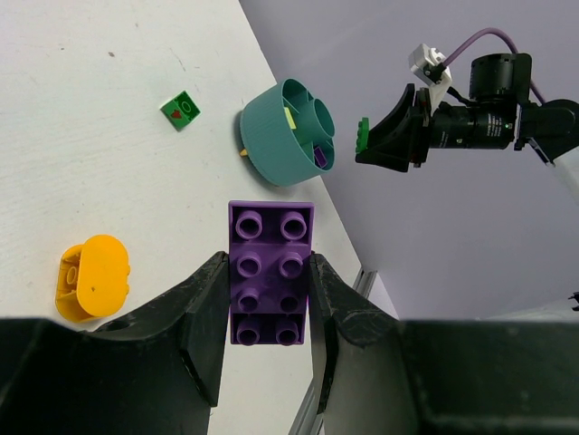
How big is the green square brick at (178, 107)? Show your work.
Actual size ~ 3.1 cm
Endpoints: (172, 100), (189, 122)
Apparent size = sqrt((189 - 172)**2 + (122 - 100)**2) = 28 px
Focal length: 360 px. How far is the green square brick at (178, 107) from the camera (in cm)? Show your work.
Distance = focal length * actual size / apparent size = 360 * 3.1 / 28 = 39.9 cm
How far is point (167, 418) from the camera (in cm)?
7.3
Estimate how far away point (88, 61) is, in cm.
34.9
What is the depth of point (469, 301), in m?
0.79
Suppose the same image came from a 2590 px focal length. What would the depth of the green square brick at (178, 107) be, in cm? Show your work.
Distance = focal length * actual size / apparent size = 2590 * 3.1 / 28 = 286.8 cm
